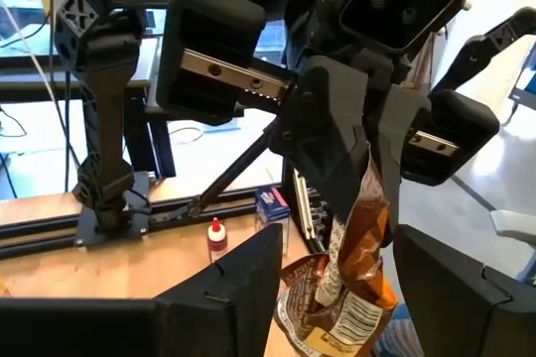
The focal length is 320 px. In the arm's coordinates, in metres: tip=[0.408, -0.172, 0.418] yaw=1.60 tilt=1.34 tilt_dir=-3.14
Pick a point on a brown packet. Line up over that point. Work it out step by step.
Brown packet: pixel (346, 283)
Going straight down, the gripper lands at: (326, 285)
Gap right in the image: about 0.007 m
Gap up in the image: about -0.003 m
Image right, in the arm's axes = (cos(yaw), sin(yaw)) = (cos(1.60), sin(1.60)) = (-0.029, 1.000)
Image up, in the arm's axes = (-sin(yaw), cos(yaw)) = (-1.000, -0.029)
Move = gap right * image right + gap up * image up = 0.007 * (-0.029, 1.000) + (-0.003) * (-1.000, -0.029) = (0.003, 0.007) m
Goal = tip + move = (0.408, -0.172) + (0.003, 0.007) = (0.411, -0.165) m
Distance to move = sqrt(0.003^2 + 0.007^2) = 0.008 m
Lined up to begin with (within 0.02 m)? 0.008 < 0.02, so yes
